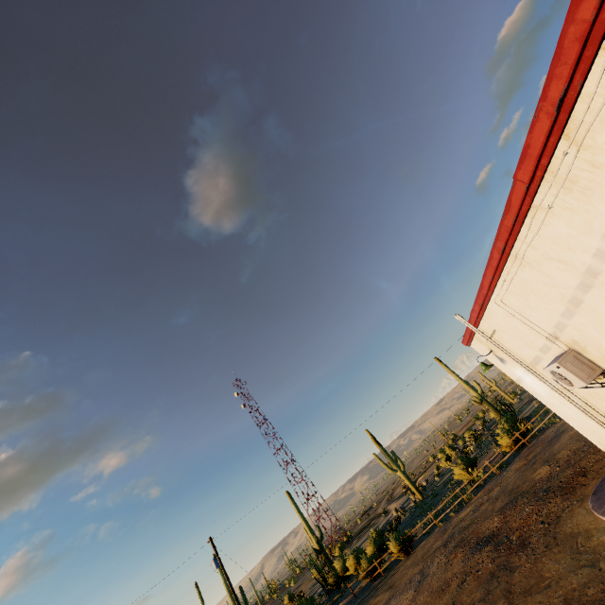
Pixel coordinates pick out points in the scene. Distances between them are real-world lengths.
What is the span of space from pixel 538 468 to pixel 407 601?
25.9 feet

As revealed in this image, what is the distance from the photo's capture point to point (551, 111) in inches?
106

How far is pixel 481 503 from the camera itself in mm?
16172

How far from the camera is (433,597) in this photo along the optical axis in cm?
1093

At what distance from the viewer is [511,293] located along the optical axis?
18.6 feet

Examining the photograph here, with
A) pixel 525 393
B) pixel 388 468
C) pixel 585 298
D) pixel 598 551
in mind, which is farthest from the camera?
pixel 525 393

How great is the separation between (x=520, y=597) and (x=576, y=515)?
2.79m

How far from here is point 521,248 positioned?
450cm

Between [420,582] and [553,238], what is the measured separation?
1613 cm

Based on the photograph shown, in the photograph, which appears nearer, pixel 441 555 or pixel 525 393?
pixel 441 555

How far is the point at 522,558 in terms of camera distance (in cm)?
862

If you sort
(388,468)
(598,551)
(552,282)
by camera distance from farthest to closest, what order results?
(388,468) → (598,551) → (552,282)

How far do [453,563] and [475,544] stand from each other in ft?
3.81

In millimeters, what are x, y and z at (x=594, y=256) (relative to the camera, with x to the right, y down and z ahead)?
(3487, -548, 3617)

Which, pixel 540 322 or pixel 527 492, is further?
pixel 527 492

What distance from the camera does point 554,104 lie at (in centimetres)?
263

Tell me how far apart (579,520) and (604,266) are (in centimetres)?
858

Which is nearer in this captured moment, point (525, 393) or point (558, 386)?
point (558, 386)

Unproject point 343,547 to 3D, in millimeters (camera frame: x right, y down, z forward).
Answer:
(8776, 52356, 64562)

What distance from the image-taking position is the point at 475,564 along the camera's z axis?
10.5m

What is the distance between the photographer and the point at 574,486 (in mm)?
9672

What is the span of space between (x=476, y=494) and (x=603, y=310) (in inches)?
780

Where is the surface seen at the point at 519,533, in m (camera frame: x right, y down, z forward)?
(7.12, 7.58, 9.92)
